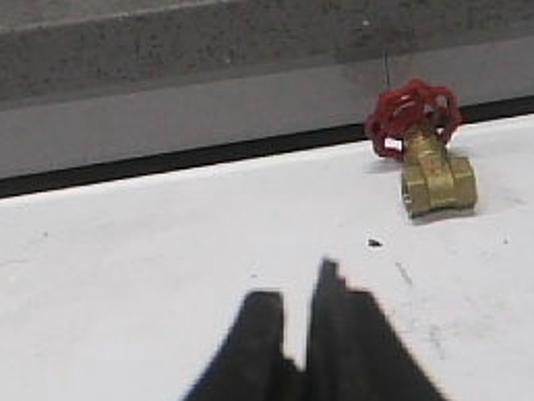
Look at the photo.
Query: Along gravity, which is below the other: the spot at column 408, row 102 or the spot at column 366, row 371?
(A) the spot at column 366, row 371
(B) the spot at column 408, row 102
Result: B
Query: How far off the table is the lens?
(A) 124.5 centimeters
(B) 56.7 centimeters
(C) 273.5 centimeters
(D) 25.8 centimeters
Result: D
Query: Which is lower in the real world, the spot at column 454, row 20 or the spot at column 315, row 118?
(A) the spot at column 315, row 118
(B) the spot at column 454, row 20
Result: A
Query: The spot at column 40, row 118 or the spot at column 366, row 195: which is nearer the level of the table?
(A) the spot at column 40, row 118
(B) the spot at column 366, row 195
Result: B
